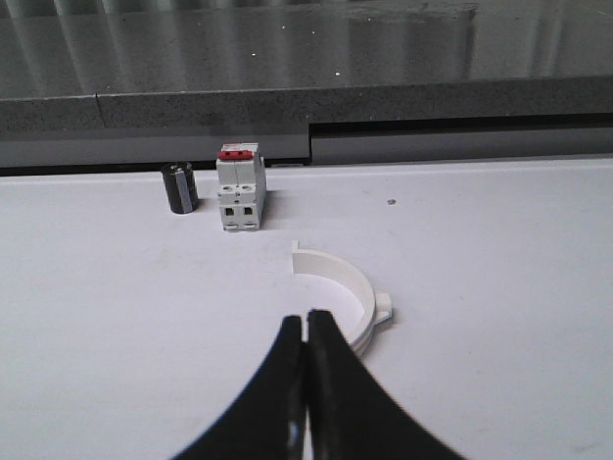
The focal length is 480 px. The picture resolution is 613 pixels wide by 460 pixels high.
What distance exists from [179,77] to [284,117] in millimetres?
144

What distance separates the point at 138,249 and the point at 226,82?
22.1cm

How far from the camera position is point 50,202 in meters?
0.53

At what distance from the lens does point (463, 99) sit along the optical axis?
0.51m

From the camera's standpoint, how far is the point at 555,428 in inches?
10.72

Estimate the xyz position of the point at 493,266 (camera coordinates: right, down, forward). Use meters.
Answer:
(0.151, 0.029, 0.395)

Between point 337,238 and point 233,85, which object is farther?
point 233,85

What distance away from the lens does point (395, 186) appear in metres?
0.52

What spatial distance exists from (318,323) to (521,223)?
39.0 cm

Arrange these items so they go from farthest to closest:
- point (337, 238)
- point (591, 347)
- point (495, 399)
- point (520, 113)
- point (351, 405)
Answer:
point (520, 113) → point (337, 238) → point (591, 347) → point (495, 399) → point (351, 405)

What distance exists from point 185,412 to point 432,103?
0.39m

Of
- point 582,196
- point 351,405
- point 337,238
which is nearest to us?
point 351,405

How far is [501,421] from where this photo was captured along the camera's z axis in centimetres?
27.8

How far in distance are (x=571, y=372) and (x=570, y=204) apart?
0.22m

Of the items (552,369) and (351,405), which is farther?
(552,369)

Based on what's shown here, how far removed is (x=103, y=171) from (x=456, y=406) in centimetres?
48.6

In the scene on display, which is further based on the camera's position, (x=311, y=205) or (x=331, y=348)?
(x=311, y=205)

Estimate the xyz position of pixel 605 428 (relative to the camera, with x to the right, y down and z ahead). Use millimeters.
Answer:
(164, 109, 270)

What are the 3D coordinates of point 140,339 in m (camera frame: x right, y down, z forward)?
(-0.118, 0.078, 0.347)

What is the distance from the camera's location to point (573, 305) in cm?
35.2

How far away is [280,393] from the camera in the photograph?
79 millimetres

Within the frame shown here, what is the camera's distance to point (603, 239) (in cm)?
41.7

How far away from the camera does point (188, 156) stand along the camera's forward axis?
22.59 inches
